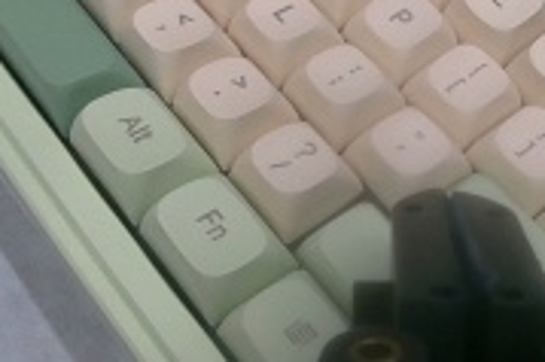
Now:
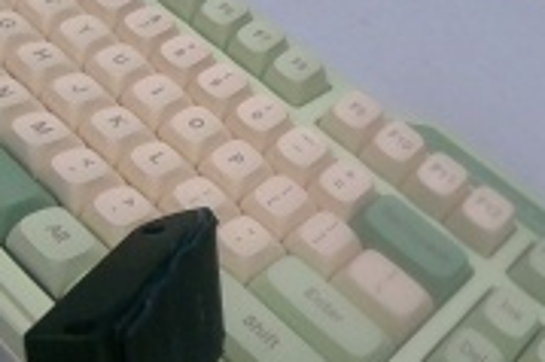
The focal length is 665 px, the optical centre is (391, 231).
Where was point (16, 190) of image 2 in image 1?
[85, 63]
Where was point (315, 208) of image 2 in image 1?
[519, 100]
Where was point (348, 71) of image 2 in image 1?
out of view
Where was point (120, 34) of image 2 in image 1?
out of view
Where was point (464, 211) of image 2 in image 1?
out of view
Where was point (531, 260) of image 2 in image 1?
out of view
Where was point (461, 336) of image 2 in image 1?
out of view
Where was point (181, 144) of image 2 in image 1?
out of view
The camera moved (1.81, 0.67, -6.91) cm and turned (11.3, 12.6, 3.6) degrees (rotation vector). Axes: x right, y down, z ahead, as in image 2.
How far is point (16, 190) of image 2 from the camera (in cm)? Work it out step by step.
In image 1: (85, 63)
Lens distortion: small
Without the rotation = (85, 63) rotated by (-11.3, -12.6, -3.6) degrees = (-110, 211)
Disparity in x = -110 - 16 = -126 px
Pixels from centre = -110 - 391 = -501 px
Depth = (focal length * move right - pixels from centre * move ahead) / disparity = (665 * 1.81 - (-501) * (-6.91)) / (-126) = (1203.65 - 3461.91) / (-126) = -2258.26 / (-126) = 17.9 cm
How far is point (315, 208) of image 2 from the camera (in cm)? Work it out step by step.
In image 1: (519, 100)
Lens distortion: small
Without the rotation = (519, 100) rotated by (-11.3, -12.6, -3.6) degrees = (366, 231)
Disparity in x = 366 - 315 = 51 px
Pixels from centre = 366 - 391 = -25 px
Depth = (focal length * move right - pixels from centre * move ahead) / disparity = (665 * 1.81 - (-25) * (-6.91)) / 51 = (1203.65 - 172.75) / 51 = 1030.9 / 51 = 20.2 cm
